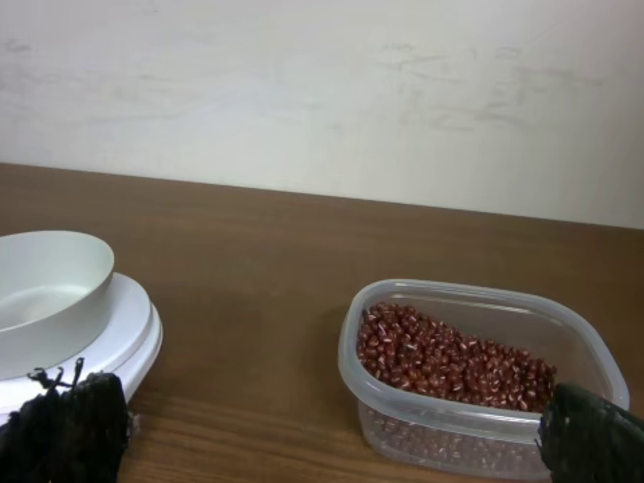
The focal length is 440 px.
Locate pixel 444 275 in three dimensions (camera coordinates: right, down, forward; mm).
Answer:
(130, 36, 455)

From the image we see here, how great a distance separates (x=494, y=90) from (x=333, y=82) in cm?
20.2

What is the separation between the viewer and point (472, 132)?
1.828 feet

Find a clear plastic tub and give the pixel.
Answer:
(482,432)

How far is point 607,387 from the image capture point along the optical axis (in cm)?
23.9

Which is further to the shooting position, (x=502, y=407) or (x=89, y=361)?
(x=89, y=361)

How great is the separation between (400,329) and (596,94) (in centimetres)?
43.4

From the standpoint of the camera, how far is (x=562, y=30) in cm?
48.5

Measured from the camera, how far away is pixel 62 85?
631mm

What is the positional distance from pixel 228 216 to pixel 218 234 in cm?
4.7

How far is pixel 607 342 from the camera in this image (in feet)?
1.20

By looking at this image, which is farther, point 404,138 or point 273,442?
point 404,138

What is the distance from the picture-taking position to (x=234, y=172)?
64.7 cm

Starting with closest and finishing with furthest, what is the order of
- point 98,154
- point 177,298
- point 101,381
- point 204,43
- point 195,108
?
1. point 101,381
2. point 177,298
3. point 204,43
4. point 195,108
5. point 98,154

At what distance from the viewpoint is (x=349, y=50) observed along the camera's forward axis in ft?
1.77

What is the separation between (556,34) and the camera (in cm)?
48.8

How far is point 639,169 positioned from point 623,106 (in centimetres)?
8.9

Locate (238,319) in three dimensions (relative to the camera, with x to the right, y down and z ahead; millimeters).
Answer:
(-73, 69, 384)

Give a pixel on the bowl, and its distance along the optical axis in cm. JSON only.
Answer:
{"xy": [2, 298], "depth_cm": 32.9}
